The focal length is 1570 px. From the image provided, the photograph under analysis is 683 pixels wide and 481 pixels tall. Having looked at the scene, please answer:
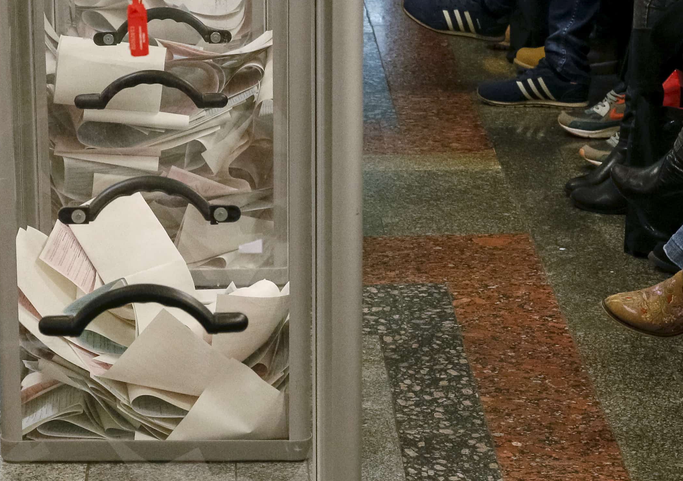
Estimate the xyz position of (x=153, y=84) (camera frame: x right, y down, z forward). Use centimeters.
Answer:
(-24, -20, 203)

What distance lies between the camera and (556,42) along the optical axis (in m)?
4.48

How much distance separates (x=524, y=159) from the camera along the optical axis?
407 centimetres

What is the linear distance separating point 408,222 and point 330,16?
2086 millimetres

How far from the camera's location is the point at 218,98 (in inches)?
83.2

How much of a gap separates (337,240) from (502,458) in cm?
108

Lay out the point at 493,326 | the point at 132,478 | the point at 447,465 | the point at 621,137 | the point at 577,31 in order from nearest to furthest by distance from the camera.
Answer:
the point at 132,478 < the point at 447,465 < the point at 493,326 < the point at 621,137 < the point at 577,31

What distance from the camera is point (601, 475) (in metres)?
2.54

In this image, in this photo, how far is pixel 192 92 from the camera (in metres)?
2.07

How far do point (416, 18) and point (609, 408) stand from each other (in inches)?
109

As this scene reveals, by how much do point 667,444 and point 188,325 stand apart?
1081mm

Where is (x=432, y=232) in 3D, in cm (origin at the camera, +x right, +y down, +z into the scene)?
(21, -2, 357)

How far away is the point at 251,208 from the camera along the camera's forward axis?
2052 millimetres

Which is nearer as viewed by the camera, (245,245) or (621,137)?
(245,245)

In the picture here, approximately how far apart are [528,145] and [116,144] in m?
2.30

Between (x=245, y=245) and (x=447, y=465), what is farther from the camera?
(x=447, y=465)

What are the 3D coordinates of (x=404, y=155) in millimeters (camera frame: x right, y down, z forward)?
(165, -220, 4102)

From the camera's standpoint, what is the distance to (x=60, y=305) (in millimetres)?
1866

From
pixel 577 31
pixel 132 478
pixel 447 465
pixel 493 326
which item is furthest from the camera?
pixel 577 31

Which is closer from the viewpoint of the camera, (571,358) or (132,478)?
(132,478)

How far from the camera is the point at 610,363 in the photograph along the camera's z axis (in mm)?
2927

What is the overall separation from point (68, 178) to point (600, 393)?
3.95 feet

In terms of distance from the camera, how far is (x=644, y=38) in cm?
344
